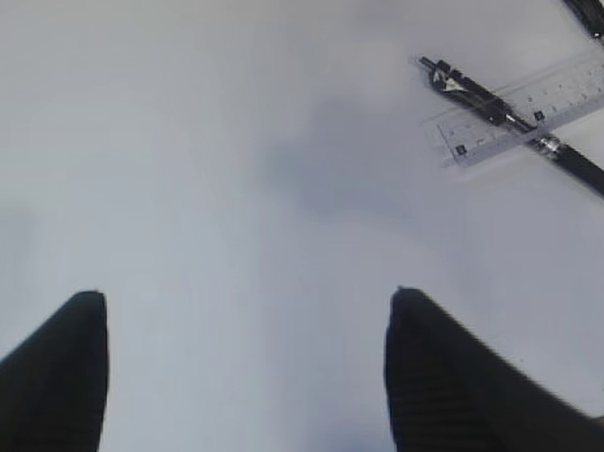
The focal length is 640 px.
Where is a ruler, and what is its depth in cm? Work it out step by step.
Position in the image: (575, 90)
Edge pixels: (527, 81), (548, 130)
Size in pixels = √((548 - 527)² + (130 - 81)²) = 53 px
Actual size ≈ 3.1 cm
Distance = focal length × actual size / size in pixels = 640 × 3.1 / 53 = 37.4 cm
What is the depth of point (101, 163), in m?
0.357
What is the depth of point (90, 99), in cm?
36.6
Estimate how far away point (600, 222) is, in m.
0.363
